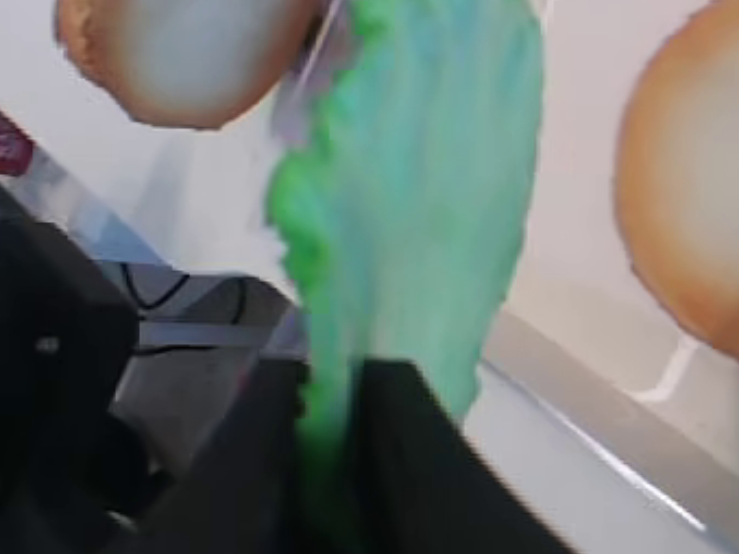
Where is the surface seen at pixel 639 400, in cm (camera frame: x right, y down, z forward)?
(7.5, 3.4, 30.3)

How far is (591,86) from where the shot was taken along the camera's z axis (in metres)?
0.316

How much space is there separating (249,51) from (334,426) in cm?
27.1

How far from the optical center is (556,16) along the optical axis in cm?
32.5

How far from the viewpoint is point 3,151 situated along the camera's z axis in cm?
114.2

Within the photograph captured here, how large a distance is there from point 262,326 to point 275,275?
1.230 meters

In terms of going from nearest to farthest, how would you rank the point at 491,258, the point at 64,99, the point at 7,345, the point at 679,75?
the point at 491,258, the point at 679,75, the point at 7,345, the point at 64,99

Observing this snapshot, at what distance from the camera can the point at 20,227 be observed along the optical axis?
1.598ft

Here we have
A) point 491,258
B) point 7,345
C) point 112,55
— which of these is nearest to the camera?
point 491,258

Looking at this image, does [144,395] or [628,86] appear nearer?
[628,86]

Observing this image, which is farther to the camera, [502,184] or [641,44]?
[641,44]

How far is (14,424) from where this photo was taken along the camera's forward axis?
45.8cm

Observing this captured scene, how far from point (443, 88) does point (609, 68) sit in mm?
191

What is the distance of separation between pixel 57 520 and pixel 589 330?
264 millimetres

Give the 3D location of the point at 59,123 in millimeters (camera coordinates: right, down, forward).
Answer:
(-144, -72, 489)

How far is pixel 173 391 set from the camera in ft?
5.566

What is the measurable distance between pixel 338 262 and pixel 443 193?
0.090 ft

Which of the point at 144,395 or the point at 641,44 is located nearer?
the point at 641,44

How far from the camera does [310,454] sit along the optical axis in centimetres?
10.8

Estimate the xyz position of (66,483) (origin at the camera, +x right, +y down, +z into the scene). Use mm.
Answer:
(-133, 90, 472)

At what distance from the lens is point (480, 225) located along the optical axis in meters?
0.145

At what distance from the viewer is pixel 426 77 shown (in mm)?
132

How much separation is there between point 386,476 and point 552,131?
0.798 feet
